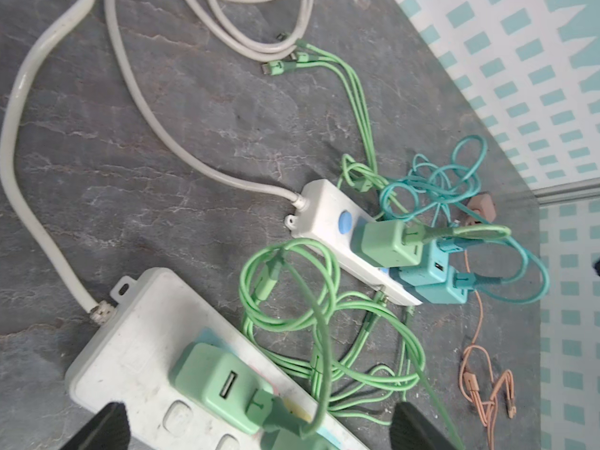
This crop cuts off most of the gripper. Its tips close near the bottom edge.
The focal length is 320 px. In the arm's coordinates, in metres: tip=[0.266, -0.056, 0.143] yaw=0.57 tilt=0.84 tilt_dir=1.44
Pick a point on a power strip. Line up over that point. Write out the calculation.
Power strip: pixel (164, 318)
Spot straight below the gripper: (145, 361)
Error right in the picture ≈ 0.010 m
Error up in the picture ≈ 0.022 m
Picture right, in the arm's axes = (cos(yaw), sin(yaw)) = (cos(0.57), sin(0.57)) = (0.842, 0.540)
Picture up, in the arm's axes = (-sin(yaw), cos(yaw)) = (-0.540, 0.842)
Move = error right × picture right + error up × picture up = 0.010 × (0.842, 0.540) + 0.022 × (-0.540, 0.842) = (-0.003, 0.024) m
New position = tip + move = (0.266, -0.056) + (-0.003, 0.024) = (0.263, -0.032) m
Distance to move = √((-0.003)² + 0.024²) = 0.024 m
Already lined up (within 0.02 m)? 0.024 ≥ 0.02, so no
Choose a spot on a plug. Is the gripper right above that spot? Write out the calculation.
Plug: pixel (208, 375)
Spot straight below the gripper: (145, 361)
Error right in the picture ≈ 0.017 m
Error up in the picture ≈ -0.001 m
Picture right, in the arm's axes = (cos(yaw), sin(yaw)) = (cos(0.57), sin(0.57)) = (0.842, 0.540)
Picture up, in the arm's axes = (-sin(yaw), cos(yaw)) = (-0.540, 0.842)
Move = error right × picture right + error up × picture up = 0.017 × (0.842, 0.540) + (-0.001) × (-0.540, 0.842) = (0.015, 0.008) m
New position = tip + move = (0.266, -0.056) + (0.015, 0.008) = (0.281, -0.048) m
Distance to move = √(0.015² + 0.008²) = 0.017 m
Lined up (within 0.02 m)? 0.017 < 0.02, so yes
